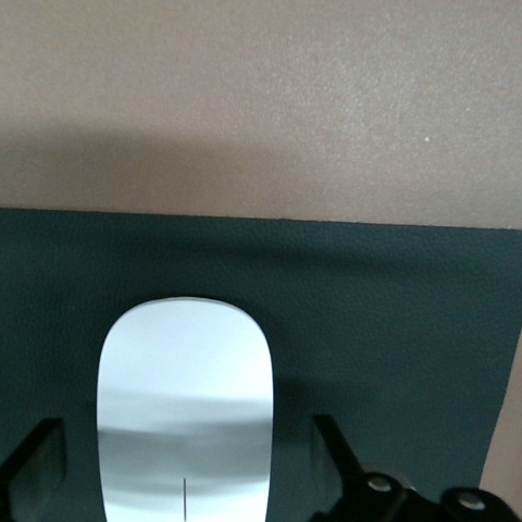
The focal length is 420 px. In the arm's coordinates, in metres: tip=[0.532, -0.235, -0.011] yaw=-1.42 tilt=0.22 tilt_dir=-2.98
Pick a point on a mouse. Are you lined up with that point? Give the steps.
Mouse: pixel (186, 413)
Spot straight below the gripper: (190, 425)
Error right in the image: about -0.001 m
Error up in the image: about 0.016 m
Image right, in the arm's axes = (cos(yaw), sin(yaw)) = (cos(-1.42), sin(-1.42)) = (0.150, -0.989)
Image up, in the arm's axes = (-sin(yaw), cos(yaw)) = (0.989, 0.150)
Move = error right * image right + error up * image up = -0.001 * (0.150, -0.989) + 0.016 * (0.989, 0.150) = (0.016, 0.003) m
Target = tip + move = (0.532, -0.235) + (0.016, 0.003) = (0.548, -0.232) m
Distance to move = sqrt(0.016^2 + 0.003^2) = 0.016 m
Lined up (within 0.02 m)? 0.016 < 0.02, so yes
